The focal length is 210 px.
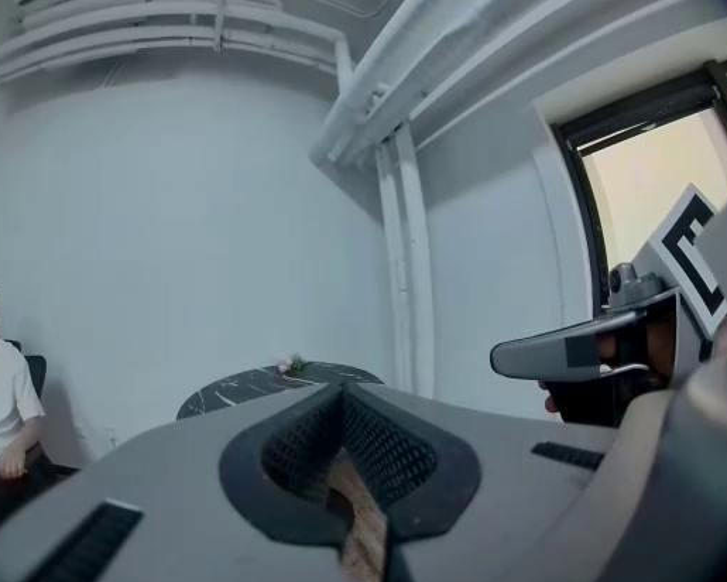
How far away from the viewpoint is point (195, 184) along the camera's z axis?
3.150 feet

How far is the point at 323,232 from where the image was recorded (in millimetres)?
1402

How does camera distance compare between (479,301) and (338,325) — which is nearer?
(479,301)

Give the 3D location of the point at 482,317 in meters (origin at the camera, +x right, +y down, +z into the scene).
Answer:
(0.629, 0.141, 1.070)

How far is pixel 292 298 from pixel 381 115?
3.991 feet

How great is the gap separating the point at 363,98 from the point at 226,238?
1083mm

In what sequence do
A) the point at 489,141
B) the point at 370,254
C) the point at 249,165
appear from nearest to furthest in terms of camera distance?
the point at 489,141
the point at 249,165
the point at 370,254

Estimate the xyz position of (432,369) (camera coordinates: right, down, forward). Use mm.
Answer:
(377, 423, 1109)

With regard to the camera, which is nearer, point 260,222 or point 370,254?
point 260,222

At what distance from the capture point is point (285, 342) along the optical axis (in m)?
1.228

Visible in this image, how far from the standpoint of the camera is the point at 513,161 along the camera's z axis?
0.830 metres

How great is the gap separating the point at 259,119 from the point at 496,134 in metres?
1.533

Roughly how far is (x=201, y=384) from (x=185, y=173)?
126.1cm

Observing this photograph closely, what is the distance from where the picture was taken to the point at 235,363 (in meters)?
1.060

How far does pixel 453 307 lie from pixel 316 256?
0.907 meters

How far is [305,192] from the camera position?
1.343 m

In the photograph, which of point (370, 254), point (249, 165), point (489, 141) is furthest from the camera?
point (370, 254)

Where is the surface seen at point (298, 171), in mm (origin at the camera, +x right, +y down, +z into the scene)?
(-443, -836, 1319)

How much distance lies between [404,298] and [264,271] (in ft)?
2.733

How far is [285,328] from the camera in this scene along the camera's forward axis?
123.2 centimetres

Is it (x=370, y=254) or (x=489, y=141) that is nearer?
(x=489, y=141)

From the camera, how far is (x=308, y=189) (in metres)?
1.354

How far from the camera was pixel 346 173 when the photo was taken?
1.530 meters
